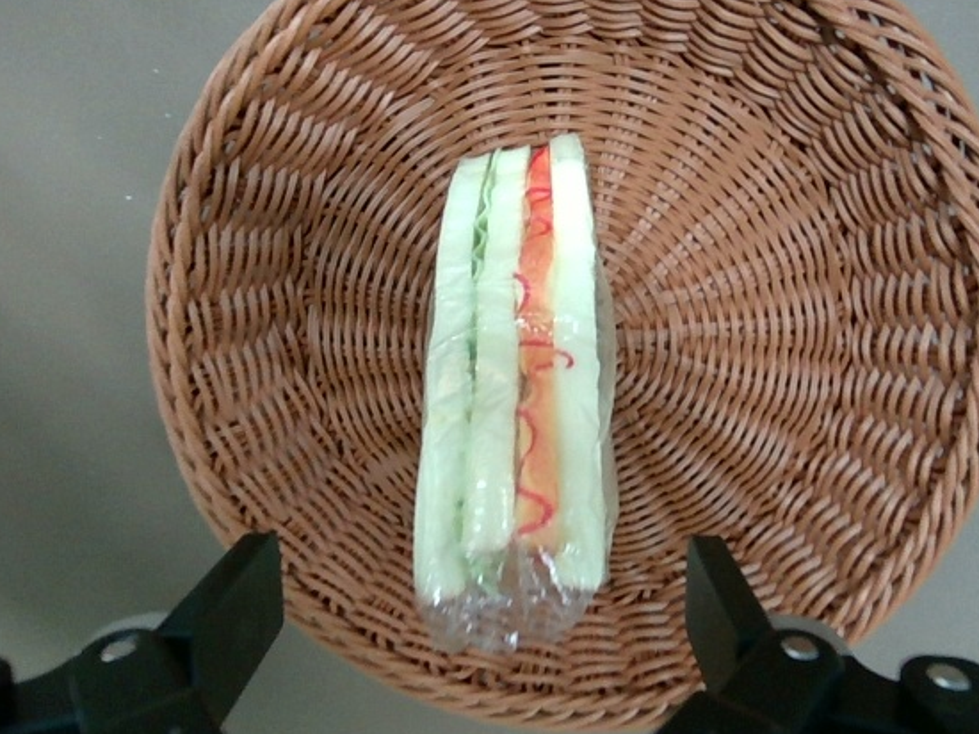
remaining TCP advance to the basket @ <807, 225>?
I'd say 0.108 m.
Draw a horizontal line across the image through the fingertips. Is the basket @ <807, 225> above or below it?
In the image, the basket @ <807, 225> is above the fingertips.
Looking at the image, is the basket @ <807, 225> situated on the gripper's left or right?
From what I can see, right.
